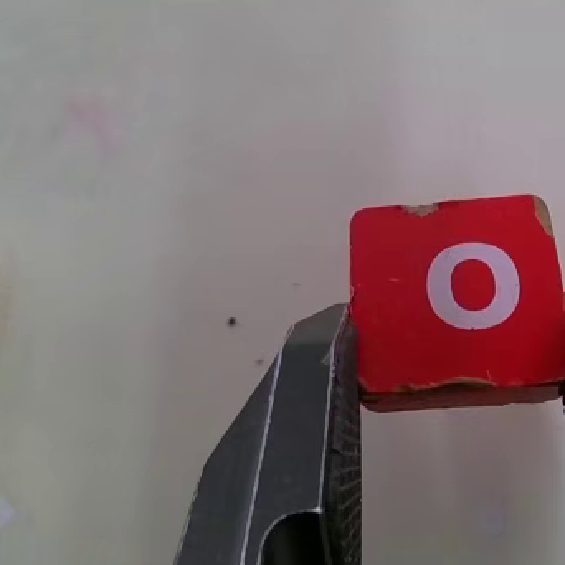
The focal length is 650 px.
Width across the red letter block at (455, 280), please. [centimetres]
3.1
